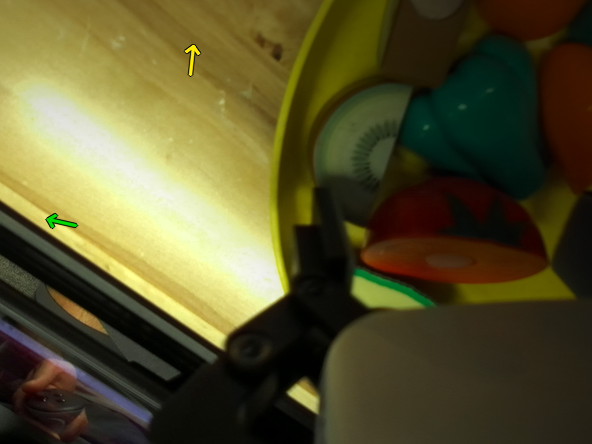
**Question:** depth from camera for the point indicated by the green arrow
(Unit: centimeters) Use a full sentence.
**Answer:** From the viewpoint of this photo, the point indicated by the green arrow is 17.5 cm away.

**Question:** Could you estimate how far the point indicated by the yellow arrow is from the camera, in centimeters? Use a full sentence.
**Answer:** The z-distance from the camera to the point indicated by the yellow arrow is 15.6 cm.

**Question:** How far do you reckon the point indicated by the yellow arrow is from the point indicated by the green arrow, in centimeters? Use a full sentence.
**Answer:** The direct distance between the point indicated by the yellow arrow and the point indicated by the green arrow works out to 9.3 cm.

